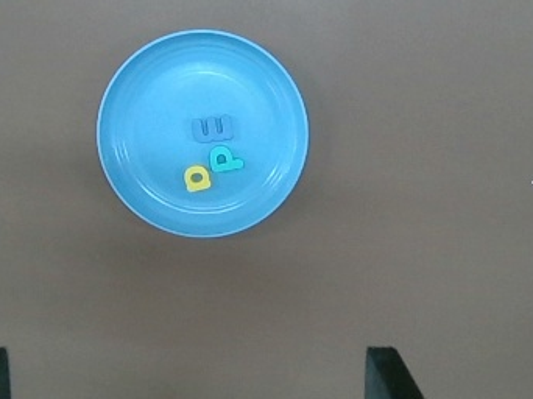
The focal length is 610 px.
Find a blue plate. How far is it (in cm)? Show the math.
Pixel: (203, 125)
Opposite edges: (97, 133), (307, 133)
Size in pixels = 307 - 97 = 210 px
Real size ≈ 19.8 cm
Distance from the camera = focal length · real size / size in pixels = 610 · 19.8 / 210 = 57.5 cm
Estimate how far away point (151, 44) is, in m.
0.55
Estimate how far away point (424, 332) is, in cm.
62.8
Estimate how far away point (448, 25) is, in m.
0.58
